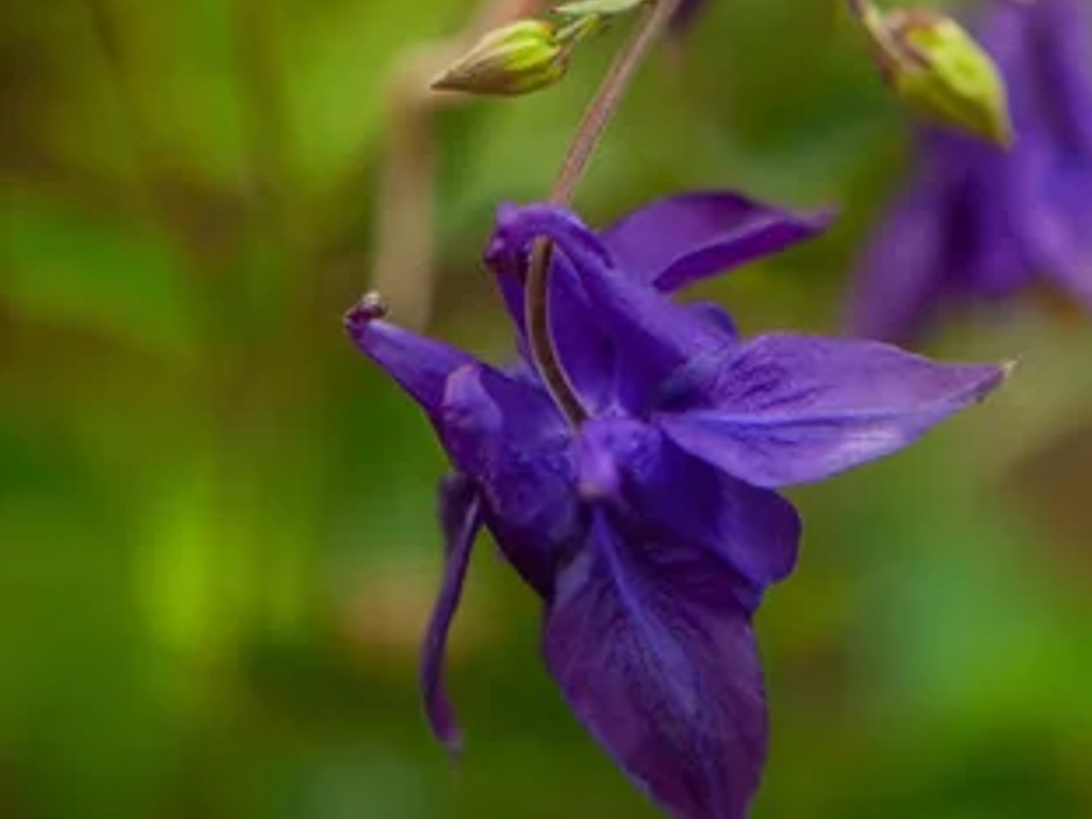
Euclidean the spot at x=278, y=432–the purple flower at pixel x=656, y=481	151 mm
distance between the spot at x=936, y=89 and the spot at x=54, y=456	174 mm
the purple flower at pixel x=656, y=481 distance to camera	263 mm
the spot at x=278, y=432 vs the spot at x=936, y=89 farther	the spot at x=278, y=432
nearest pick (the spot at x=694, y=680, the spot at x=54, y=456)	the spot at x=694, y=680
